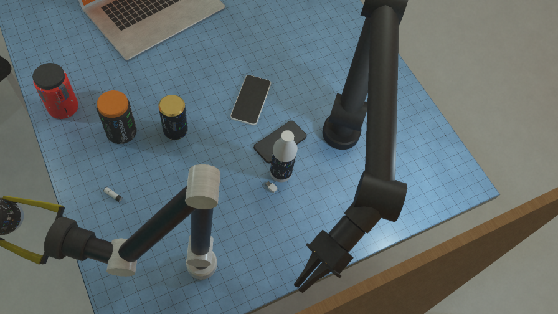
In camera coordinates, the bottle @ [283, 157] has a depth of 131 centimetres.
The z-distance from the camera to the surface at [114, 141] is 143 centimetres.
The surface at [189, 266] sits 126 centimetres from the camera.
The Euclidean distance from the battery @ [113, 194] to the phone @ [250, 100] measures 45 centimetres.
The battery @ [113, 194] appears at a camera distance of 136 centimetres.
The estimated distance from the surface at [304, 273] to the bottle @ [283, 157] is 34 centimetres.
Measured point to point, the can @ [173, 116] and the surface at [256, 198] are 29 centimetres apart.
